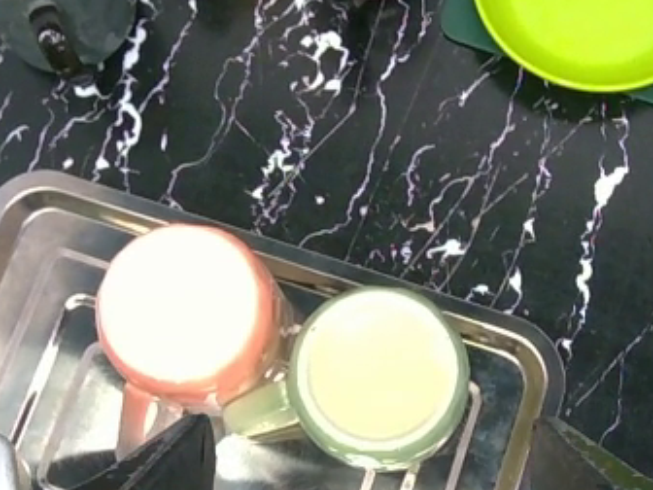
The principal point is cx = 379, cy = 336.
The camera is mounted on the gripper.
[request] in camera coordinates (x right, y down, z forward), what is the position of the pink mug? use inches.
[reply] (-3.3, -0.4, 13.5)
